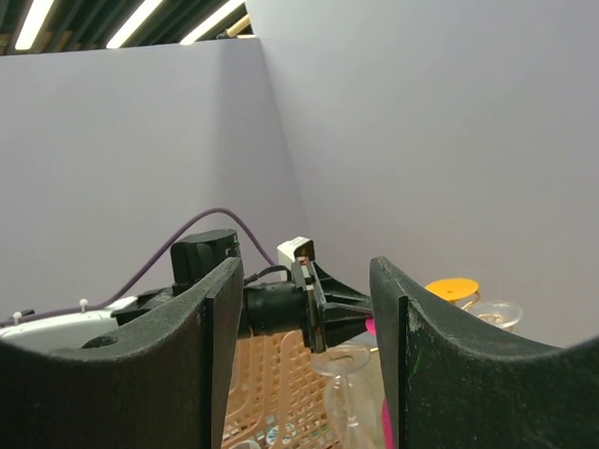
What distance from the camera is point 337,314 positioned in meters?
0.407

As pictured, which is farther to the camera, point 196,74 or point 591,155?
point 196,74

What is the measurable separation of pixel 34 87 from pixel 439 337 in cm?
98.8

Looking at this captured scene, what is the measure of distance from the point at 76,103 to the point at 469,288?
2.807ft

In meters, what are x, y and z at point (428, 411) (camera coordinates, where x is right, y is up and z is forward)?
(0.025, -0.036, 0.077)

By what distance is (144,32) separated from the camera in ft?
11.532

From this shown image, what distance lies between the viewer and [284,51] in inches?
41.73

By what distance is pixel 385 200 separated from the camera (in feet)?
3.211

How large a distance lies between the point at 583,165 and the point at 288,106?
72.4 cm

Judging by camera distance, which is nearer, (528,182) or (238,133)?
(528,182)

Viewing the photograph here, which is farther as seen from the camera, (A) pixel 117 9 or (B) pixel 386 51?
(A) pixel 117 9

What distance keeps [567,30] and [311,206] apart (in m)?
0.739

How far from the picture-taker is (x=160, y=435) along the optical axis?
0.235ft

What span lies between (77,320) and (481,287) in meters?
0.766

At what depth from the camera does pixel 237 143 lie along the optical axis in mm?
1080

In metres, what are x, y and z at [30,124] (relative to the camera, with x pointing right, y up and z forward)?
(-0.547, 0.203, 0.822)

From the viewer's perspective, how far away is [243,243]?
1094 mm

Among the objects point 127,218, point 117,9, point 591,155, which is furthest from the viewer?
point 117,9

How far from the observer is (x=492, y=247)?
0.815 m

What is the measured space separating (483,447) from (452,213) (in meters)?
0.854

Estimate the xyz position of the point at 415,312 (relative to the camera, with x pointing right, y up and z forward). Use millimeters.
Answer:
(27, -20, 92)

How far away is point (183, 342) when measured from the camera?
0.080 metres

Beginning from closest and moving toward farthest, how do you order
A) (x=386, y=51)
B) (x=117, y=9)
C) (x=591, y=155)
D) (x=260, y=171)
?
1. (x=591, y=155)
2. (x=386, y=51)
3. (x=260, y=171)
4. (x=117, y=9)
